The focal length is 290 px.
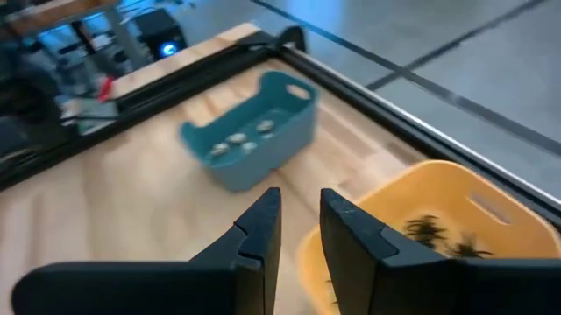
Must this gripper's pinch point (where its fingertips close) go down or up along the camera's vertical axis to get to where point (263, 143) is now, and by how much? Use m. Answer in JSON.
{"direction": "up", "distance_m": 0.030}

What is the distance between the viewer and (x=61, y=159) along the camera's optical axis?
418 mm

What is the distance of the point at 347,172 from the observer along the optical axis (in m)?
0.313

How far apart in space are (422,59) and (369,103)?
1785mm

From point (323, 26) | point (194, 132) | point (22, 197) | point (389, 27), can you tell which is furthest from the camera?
point (323, 26)

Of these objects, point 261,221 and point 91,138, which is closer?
point 261,221

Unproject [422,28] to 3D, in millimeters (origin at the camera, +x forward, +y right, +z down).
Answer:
(2117, 1074, -951)

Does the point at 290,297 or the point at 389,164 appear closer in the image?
the point at 290,297

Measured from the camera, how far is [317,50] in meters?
2.169

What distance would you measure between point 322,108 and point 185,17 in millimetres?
3332

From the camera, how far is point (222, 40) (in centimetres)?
59.9

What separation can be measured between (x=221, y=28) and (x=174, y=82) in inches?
100.91

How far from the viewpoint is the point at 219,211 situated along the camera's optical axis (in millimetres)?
309

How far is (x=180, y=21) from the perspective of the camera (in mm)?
3090

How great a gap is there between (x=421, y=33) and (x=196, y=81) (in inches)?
83.46

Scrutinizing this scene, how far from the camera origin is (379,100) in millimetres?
360

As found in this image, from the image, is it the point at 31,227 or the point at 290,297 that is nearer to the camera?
the point at 290,297

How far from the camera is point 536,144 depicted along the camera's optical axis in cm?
126.0

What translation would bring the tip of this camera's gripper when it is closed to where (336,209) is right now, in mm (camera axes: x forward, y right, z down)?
(-23, 7, -2)

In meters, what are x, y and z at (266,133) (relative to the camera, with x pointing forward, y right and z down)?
(0.370, -0.016, -0.028)

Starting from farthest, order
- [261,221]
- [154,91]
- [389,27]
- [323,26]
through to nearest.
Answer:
[323,26] → [389,27] → [154,91] → [261,221]

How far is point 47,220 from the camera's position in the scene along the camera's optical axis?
0.345 metres

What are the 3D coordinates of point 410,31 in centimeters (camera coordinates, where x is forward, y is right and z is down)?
(211.6, 98.7, -93.0)

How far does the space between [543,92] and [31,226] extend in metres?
2.055

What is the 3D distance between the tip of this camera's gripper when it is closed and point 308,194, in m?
0.197

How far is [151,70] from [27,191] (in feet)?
0.969

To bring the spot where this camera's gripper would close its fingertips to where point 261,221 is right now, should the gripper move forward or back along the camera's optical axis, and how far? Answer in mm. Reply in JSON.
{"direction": "back", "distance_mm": 33}
